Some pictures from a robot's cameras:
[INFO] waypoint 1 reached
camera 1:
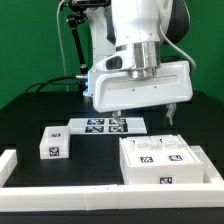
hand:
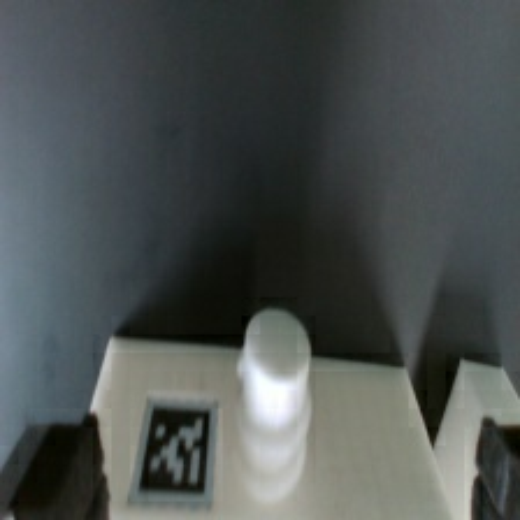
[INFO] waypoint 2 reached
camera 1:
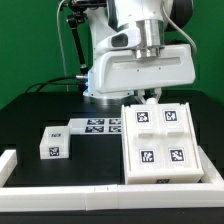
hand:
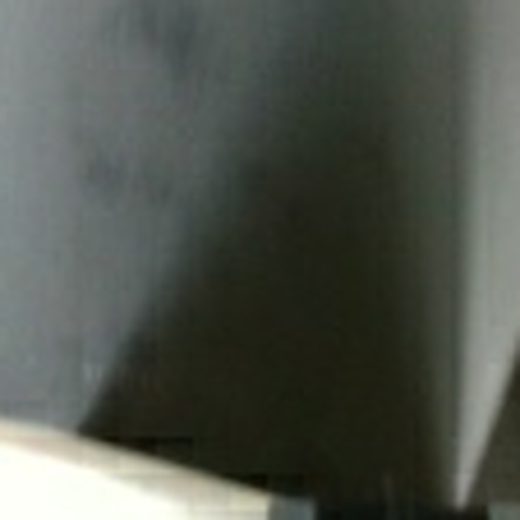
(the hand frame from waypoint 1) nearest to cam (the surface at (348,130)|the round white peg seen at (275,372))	the round white peg seen at (275,372)
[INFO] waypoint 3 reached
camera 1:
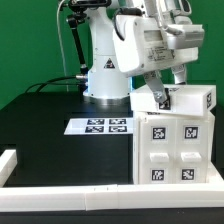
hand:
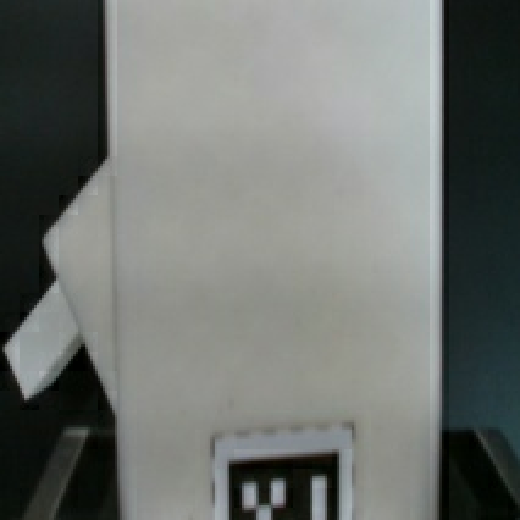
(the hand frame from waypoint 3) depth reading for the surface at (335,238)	2.5 inches
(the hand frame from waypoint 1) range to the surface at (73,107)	4.6 inches
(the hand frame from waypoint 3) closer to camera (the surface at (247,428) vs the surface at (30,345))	the surface at (247,428)
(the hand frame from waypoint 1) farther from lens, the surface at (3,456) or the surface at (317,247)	the surface at (3,456)
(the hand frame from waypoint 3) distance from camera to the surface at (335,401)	2.6 inches
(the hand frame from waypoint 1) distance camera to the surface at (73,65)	4.5 inches
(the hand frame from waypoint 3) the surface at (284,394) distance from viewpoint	2.5 inches
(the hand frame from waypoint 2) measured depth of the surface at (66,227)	7.7 inches
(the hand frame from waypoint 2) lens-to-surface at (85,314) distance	8.1 inches
